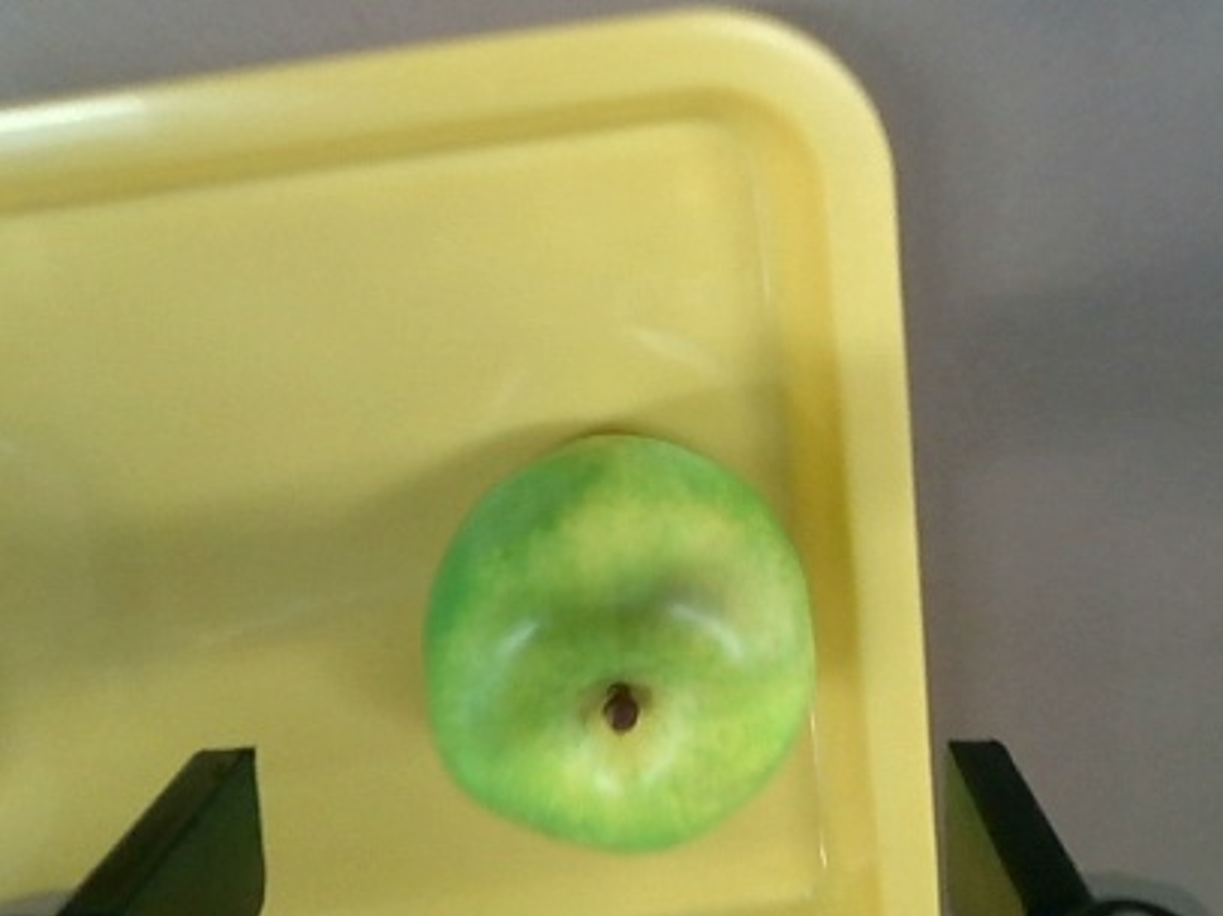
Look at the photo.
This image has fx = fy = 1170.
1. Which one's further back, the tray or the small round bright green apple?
The tray is the farther one.
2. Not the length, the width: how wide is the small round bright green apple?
0.073 meters
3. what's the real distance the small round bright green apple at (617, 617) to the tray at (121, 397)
roughly 0.124 meters
